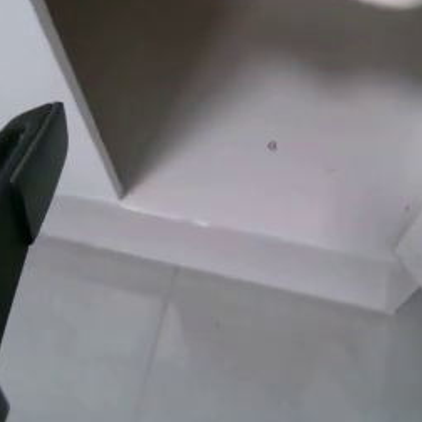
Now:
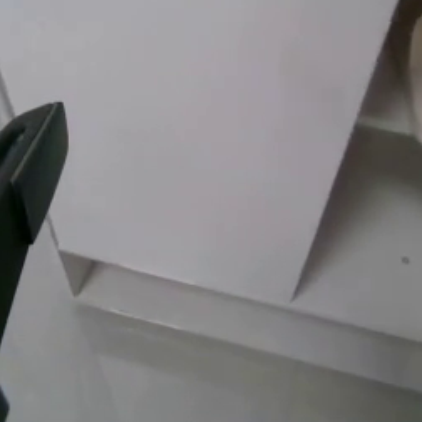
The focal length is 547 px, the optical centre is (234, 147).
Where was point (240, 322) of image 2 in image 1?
[113, 226]
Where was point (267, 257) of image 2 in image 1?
hidden
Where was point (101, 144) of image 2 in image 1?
out of view
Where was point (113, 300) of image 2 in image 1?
out of view
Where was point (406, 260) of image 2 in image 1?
[272, 149]
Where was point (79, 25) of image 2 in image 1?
out of view
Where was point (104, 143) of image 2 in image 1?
out of view
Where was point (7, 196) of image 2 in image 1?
on the gripper
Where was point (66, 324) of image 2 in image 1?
out of view
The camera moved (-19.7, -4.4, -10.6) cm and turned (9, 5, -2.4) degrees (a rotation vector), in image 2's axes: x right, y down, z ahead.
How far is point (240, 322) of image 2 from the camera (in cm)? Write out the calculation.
Same point in image 1: (113, 226)
Lens distortion: small
Without the rotation = (113, 226) rotated by (-9, -5, 2.4) degrees = (51, 313)
Parallax in x = 51 − 240 = -189 px
Pixels from centre = 51 − 234 = -183 px
Depth = (focal length × move right − pixels from centre × move ahead) ÷ parallax = (547 × (-19.7) − (-183) × (-10.6)) ÷ (-189) = (-10775.9 − 1939.8) ÷ (-189) = -12715.7 ÷ (-189) = 67.3 cm
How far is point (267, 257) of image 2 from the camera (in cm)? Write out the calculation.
Same point in image 1: hidden, so can't triangulate
Estimated depth ≈ 50.0 cm
